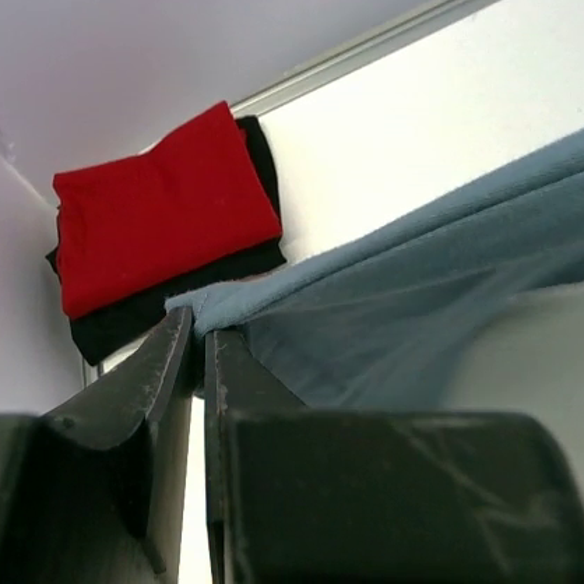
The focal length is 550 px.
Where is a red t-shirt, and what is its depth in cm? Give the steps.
Pixel: (158, 207)
Opposite edges: (60, 245), (253, 168)
Span in the image = sqrt((253 - 60)^2 + (245 - 168)^2) = 208 px
Actual span: about 25.9 cm
Depth = focal length * actual span / span in the image = 550 * 25.9 / 208 = 68.5 cm
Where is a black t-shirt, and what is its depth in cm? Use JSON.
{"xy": [120, 323], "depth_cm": 63.6}
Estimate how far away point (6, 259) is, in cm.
68.9
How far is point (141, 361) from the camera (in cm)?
10.4
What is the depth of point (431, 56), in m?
0.706
